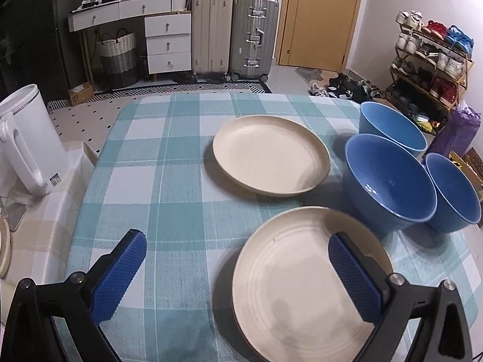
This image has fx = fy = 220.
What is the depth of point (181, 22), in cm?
151.5
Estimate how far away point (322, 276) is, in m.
0.24
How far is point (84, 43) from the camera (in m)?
1.51
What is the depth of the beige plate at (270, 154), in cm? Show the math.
Real size ≈ 22.7 cm
Edge pixels: (213, 142), (329, 168)
Apparent size = √((329 − 213)² + (168 − 142)²) = 119 px
Depth = focal length × real size / apparent size = 220 × 22.7 / 119 = 42.0 cm
